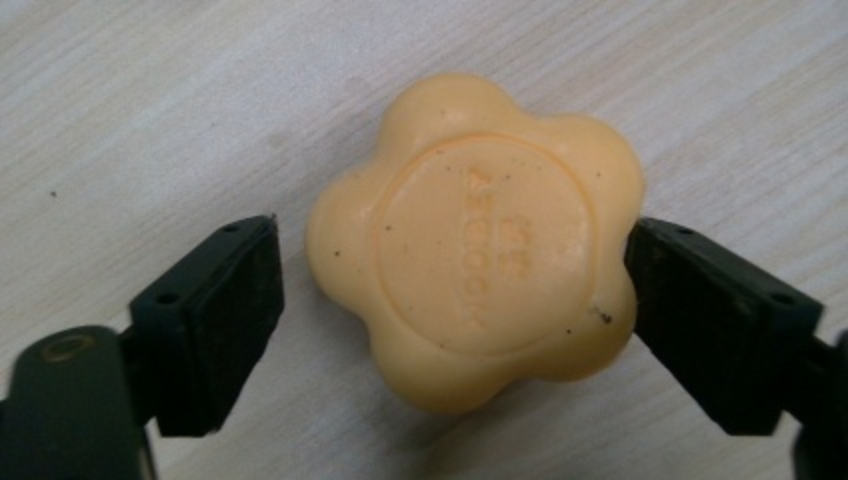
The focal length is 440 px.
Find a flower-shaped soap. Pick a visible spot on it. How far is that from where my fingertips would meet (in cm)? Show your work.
Where the fingertips would meet: pixel (462, 247), depth ≈ 11.2 cm
Flower-shaped soap: pixel (467, 235), depth ≈ 7.7 cm
Forward = object depth − fingertip depth = 7.7 − 11.2 = -3.5 cm
Right of the fingertips ≈ -0.2 cm
Down from the fingertips ≈ -0.3 cm
Total distance = √(forward² + right² + down²) = √((-3.5)² + (-0.2)² + (-0.3)²) = 3.5 cm
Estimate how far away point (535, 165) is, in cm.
7.7
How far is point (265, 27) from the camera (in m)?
0.108
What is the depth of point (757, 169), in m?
0.108
